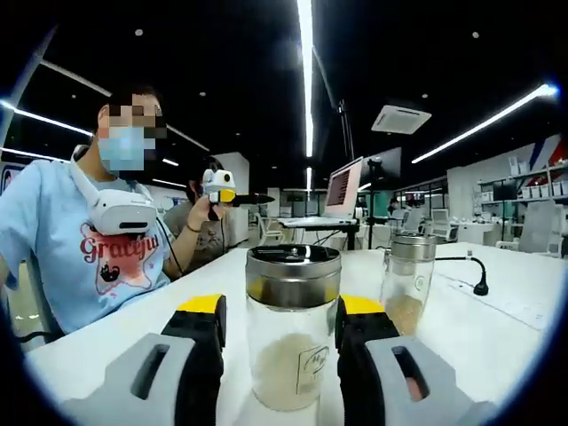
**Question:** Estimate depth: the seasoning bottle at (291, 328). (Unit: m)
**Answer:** 0.08

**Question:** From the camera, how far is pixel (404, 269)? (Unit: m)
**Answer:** 0.15

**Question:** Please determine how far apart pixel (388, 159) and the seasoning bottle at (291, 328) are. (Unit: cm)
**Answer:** 206

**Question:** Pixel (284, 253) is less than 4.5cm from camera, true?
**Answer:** nope

